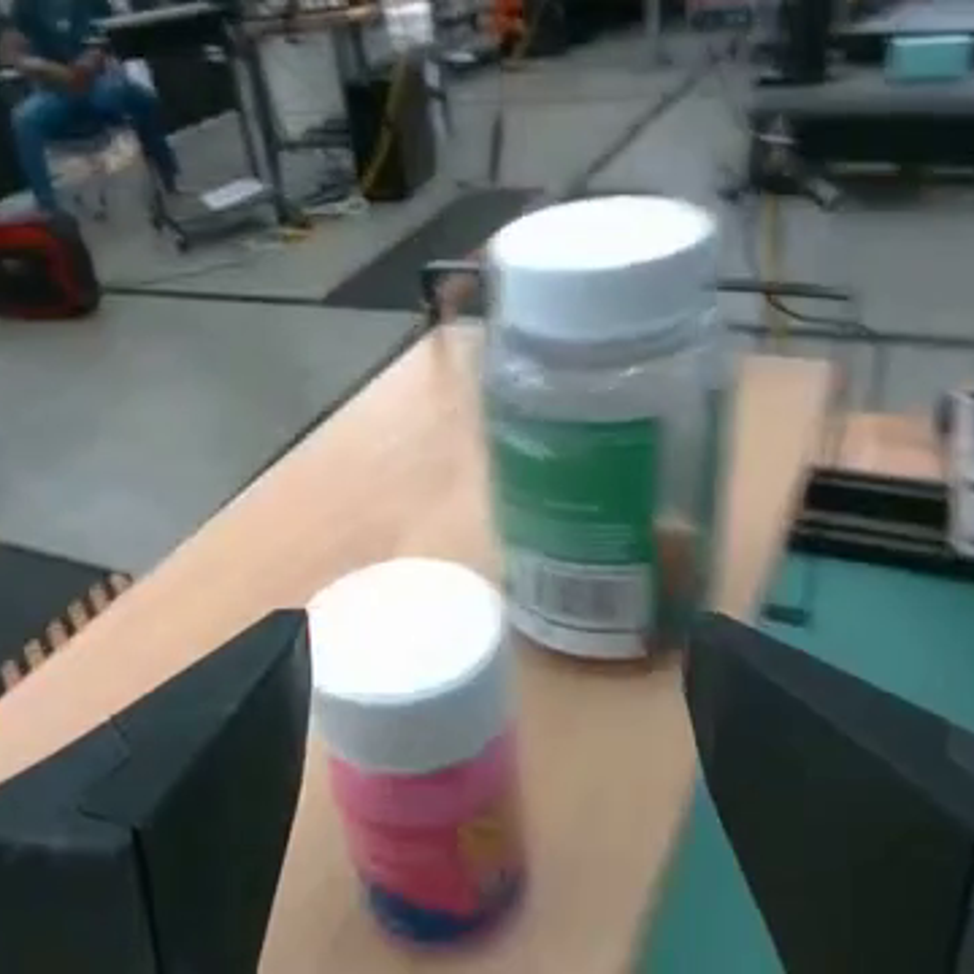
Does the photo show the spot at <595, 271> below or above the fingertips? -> above
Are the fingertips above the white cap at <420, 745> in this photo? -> yes
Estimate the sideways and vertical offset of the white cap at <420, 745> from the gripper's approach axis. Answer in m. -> left by 0.010 and down by 0.031
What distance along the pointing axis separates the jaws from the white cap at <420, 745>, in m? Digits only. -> 0.023
